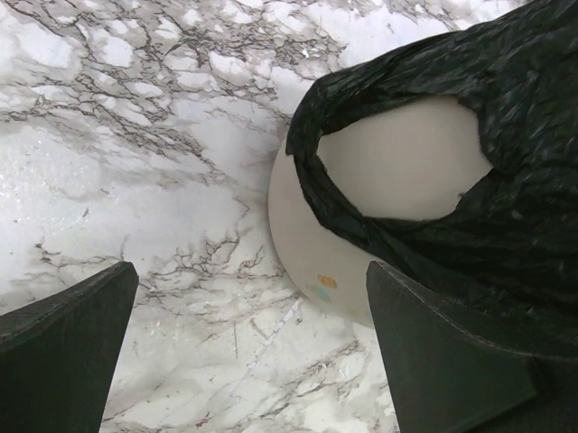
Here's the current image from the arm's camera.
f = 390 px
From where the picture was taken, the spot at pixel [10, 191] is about 23.6 centimetres away.
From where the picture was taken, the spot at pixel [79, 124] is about 25.9 centimetres away.
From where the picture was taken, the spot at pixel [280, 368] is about 35.2 centimetres away.
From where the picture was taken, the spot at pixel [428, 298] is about 10.6 centimetres away.
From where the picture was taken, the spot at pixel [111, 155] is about 27.1 centimetres away.
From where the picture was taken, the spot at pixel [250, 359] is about 33.5 centimetres away.
